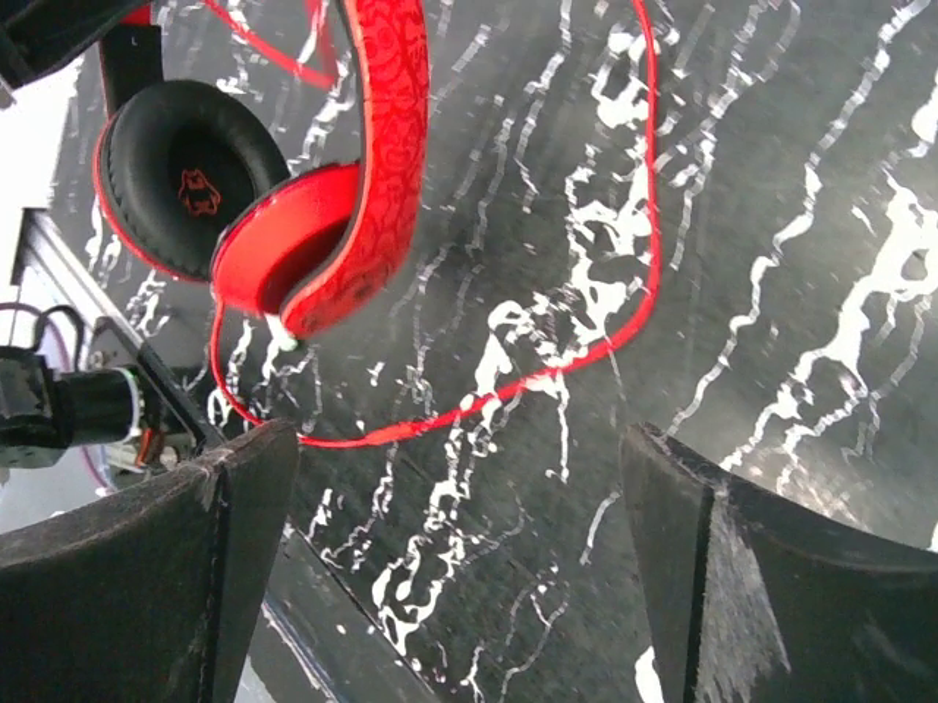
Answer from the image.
[request] Swiping the dark ear cup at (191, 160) toward the gripper: right or left, from the camera's view? Format: JSON
[reply] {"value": "right"}
[request] To bring the dark ear cup to the middle of the view, should the image content be dragged left or right? Format: JSON
[reply] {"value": "right"}
